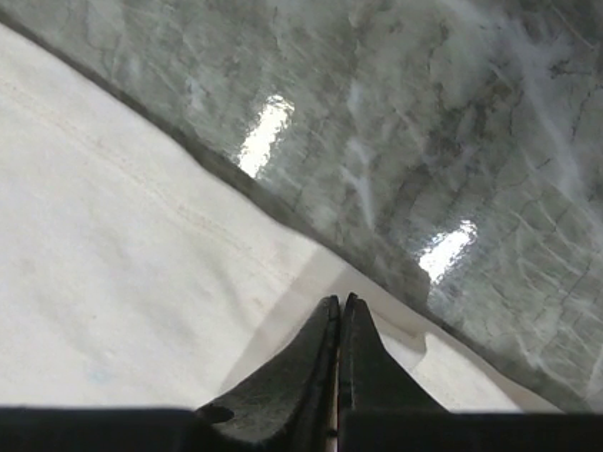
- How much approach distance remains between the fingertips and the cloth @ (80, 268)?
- around 3.1 cm
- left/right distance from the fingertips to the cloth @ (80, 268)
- left: 9.0 cm
